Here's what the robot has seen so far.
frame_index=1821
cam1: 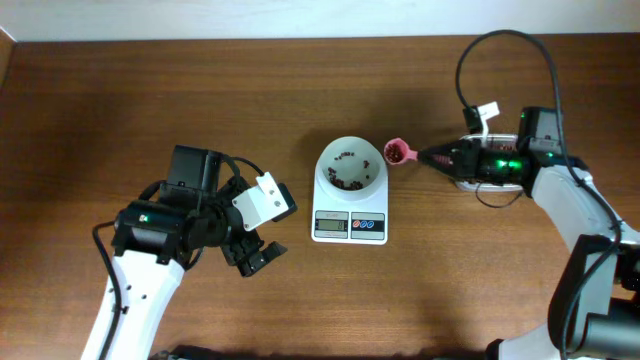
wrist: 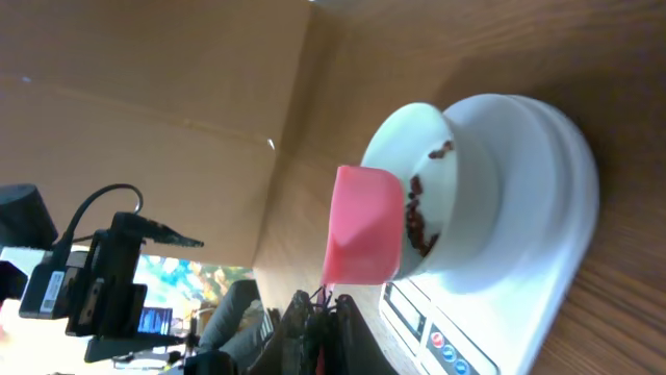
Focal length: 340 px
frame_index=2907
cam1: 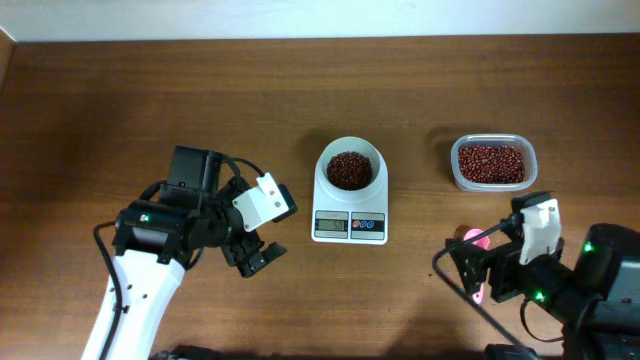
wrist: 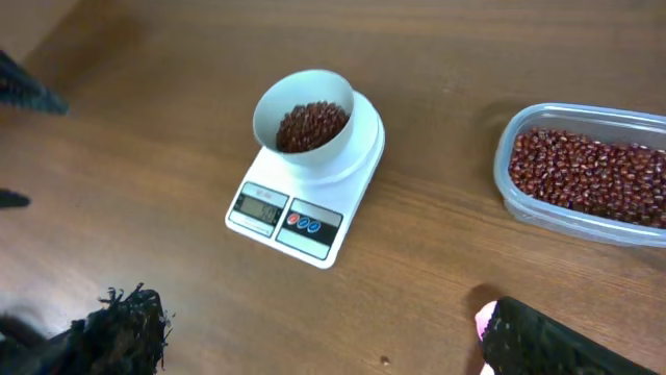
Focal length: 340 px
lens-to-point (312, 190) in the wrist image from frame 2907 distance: 40.1 centimeters
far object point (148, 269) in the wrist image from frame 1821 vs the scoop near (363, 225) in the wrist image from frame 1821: point (148, 269) in the wrist image from frame 1821
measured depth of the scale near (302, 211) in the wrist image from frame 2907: 39.5 centimeters
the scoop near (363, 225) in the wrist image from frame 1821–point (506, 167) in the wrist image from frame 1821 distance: 13.3 centimeters
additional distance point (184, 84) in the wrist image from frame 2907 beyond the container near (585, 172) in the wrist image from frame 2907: 27.0 centimeters
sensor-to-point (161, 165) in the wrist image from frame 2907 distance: 51.5 centimeters
